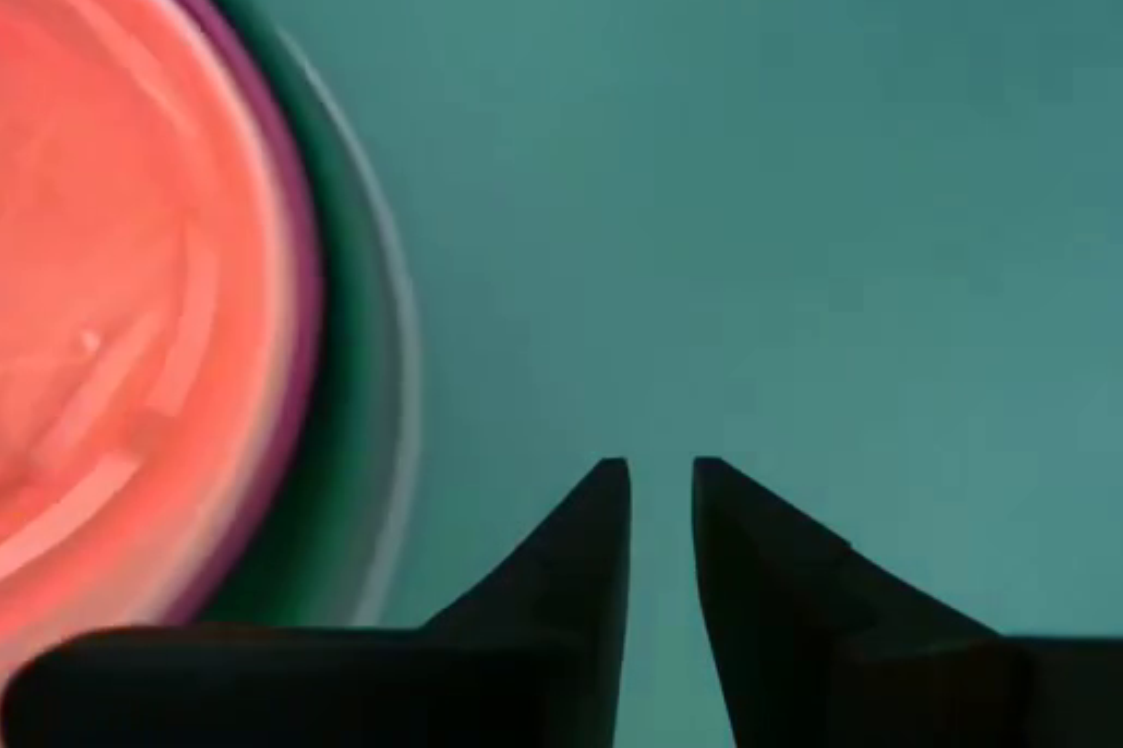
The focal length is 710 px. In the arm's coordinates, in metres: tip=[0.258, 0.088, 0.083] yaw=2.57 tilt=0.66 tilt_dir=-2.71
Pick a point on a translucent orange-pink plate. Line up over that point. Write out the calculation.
Translucent orange-pink plate: at (38, 291)
Where the gripper would land: (494, 495)
Offset right in the picture: about -0.108 m
Offset up in the picture: about 0.044 m
Picture right, in the arm's axes = (cos(yaw), sin(yaw)) = (cos(2.57), sin(2.57)) = (-0.841, 0.541)
Picture up, in the arm's axes = (-sin(yaw), cos(yaw)) = (-0.541, -0.841)
Move = offset right * picture right + offset up * picture up = -0.108 * (-0.841, 0.541) + 0.044 * (-0.541, -0.841) = (0.067, -0.095) m
Target = tip + move = (0.258, 0.088) + (0.067, -0.095) = (0.325, -0.007) m
Length of the move = sqrt(0.067^2 + (-0.095)^2) = 0.116 m
Lined up to begin with (within 0.02 m)? 0.116 >= 0.02, so no
